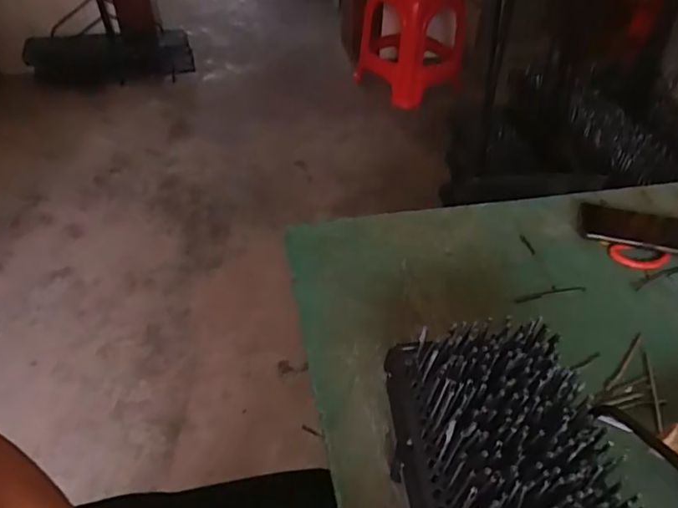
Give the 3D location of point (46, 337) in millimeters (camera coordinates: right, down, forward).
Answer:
(-724, 207, 1376)

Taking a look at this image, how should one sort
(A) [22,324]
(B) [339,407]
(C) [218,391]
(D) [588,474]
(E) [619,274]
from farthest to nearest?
(A) [22,324] > (C) [218,391] > (E) [619,274] > (B) [339,407] > (D) [588,474]

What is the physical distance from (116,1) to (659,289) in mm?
2674

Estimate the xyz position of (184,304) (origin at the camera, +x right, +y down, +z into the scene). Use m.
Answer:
(-0.427, 0.141, 1.509)

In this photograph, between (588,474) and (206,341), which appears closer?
(588,474)

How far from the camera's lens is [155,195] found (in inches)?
76.25

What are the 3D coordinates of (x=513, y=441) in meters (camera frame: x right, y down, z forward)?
(0.122, 0.131, 0.360)

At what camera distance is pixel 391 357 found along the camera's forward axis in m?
0.49

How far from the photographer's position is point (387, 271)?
671 millimetres

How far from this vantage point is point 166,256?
1617 mm

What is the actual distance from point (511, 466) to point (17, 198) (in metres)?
2.07

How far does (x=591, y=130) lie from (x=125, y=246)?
4.379 feet

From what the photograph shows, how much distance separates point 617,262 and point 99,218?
1538mm

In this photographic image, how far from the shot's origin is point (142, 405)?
126.5cm

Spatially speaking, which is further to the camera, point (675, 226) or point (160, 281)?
point (160, 281)

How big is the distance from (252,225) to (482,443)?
1545mm

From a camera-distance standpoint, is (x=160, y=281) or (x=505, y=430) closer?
(x=505, y=430)

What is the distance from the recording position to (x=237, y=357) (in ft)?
4.58

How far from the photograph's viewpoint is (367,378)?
1.791ft

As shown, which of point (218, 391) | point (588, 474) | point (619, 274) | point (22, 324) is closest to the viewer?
point (588, 474)

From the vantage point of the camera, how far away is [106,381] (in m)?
1.31

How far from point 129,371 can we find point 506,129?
1094 mm

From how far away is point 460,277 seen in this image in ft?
2.18
